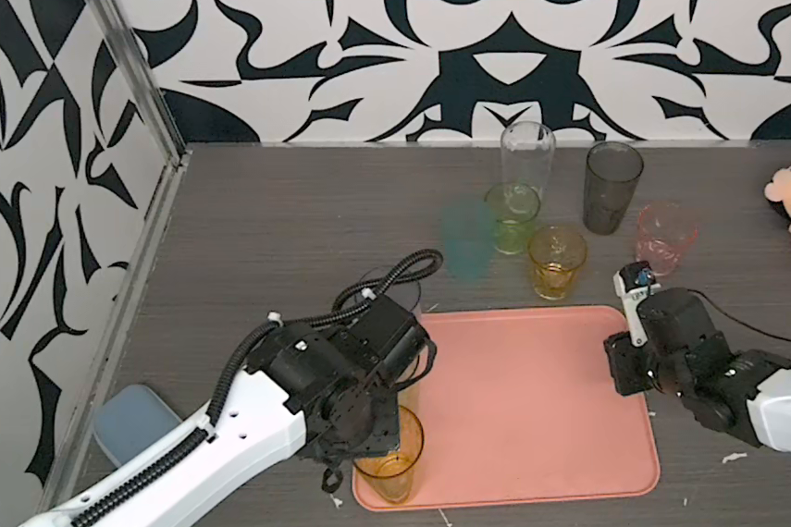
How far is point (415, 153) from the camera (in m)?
1.269
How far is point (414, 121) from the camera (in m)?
1.262
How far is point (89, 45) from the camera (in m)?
1.045
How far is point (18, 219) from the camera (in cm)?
87.4
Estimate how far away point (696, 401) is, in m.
0.664
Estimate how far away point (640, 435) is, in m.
0.906
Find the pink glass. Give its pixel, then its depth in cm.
(662, 239), 110.6 cm
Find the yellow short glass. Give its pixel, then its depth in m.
(553, 253), 1.034 m
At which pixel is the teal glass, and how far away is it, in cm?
(470, 251), 107.5 cm
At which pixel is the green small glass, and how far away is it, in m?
(512, 208), 1.131 m
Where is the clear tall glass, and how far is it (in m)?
(526, 148), 1.104 m
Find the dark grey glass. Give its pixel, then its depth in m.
(610, 181), 1.048 m
